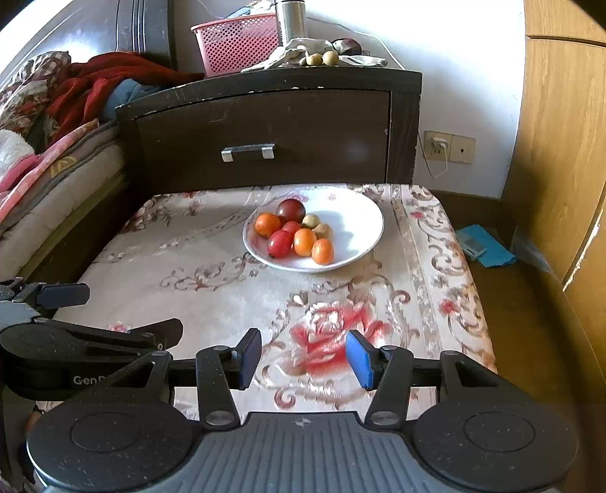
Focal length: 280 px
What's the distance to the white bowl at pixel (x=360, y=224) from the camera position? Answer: The white bowl at pixel (x=360, y=224) sits 37.5 centimetres from the camera.
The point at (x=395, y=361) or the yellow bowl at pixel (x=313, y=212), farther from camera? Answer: This photo doesn't show any yellow bowl.
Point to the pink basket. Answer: (x=238, y=41)
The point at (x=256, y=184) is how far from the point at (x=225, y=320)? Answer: A straight line from the point at (x=225, y=320) to the point at (x=256, y=184) would be 27.1 centimetres long.
